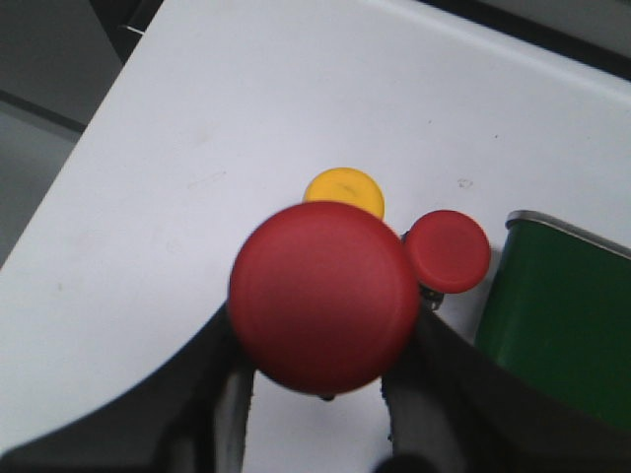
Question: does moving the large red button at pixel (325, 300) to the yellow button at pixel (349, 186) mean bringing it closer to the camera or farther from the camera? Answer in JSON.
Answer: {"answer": "farther"}

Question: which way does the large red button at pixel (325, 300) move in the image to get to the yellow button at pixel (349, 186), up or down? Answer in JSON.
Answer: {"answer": "up"}

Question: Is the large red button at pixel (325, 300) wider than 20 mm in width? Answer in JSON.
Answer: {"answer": true}

